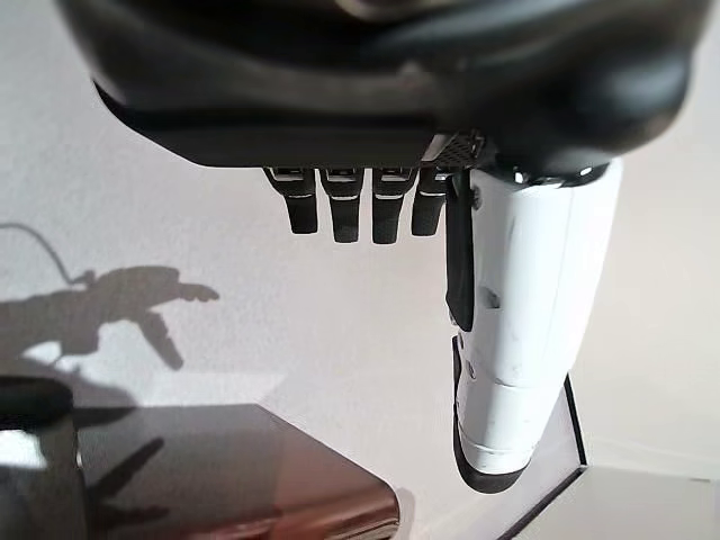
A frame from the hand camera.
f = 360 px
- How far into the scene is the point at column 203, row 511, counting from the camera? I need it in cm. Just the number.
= 29
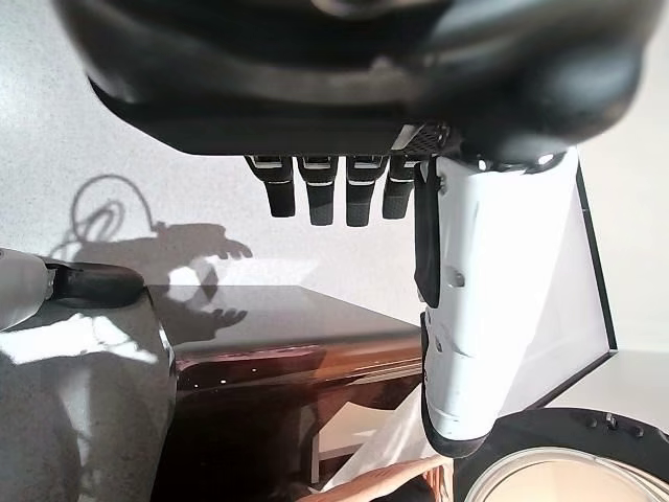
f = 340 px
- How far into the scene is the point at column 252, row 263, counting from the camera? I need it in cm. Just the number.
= 64
